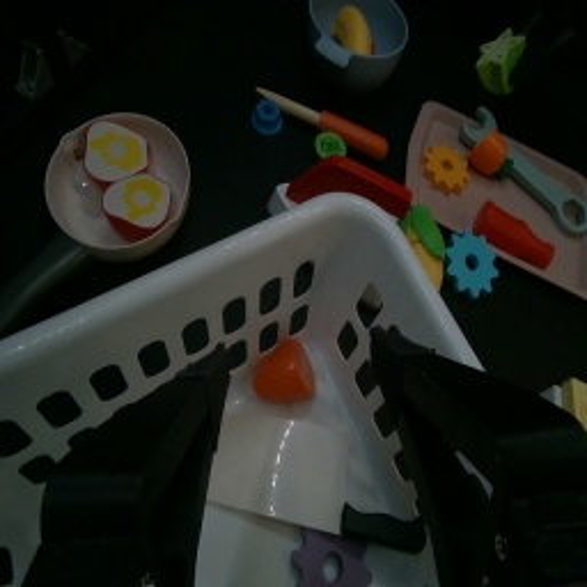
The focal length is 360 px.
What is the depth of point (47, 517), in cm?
6.8
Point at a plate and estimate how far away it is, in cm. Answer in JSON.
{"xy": [76, 205], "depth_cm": 30.8}
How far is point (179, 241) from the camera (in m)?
0.321
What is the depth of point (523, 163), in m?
0.418
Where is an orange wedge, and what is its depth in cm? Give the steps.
Position in the image: (283, 372)
Opposite edges: (255, 370), (312, 370)
Size in the image = 312 - 255 = 57 px
Actual size ≈ 4.3 cm
Depth = focal length * actual size / size in the image = 360 * 4.3 / 57 = 27.2 cm
